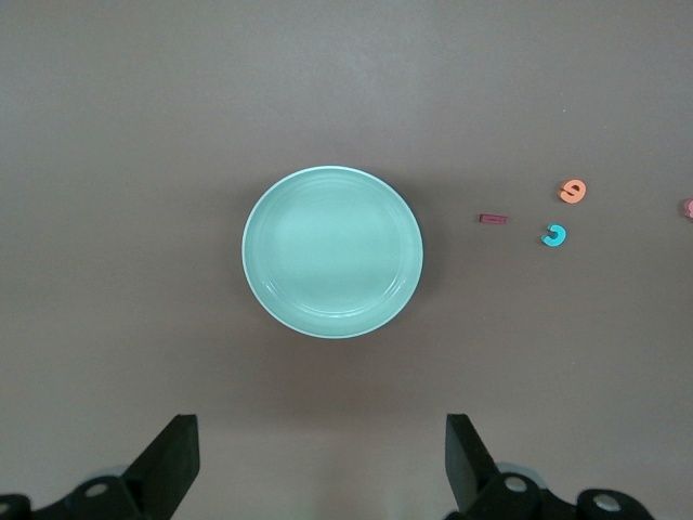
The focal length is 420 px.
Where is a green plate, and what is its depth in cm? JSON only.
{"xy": [332, 248], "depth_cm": 47.6}
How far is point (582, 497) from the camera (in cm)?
10.0
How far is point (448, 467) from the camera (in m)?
0.143
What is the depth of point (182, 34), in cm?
41.3
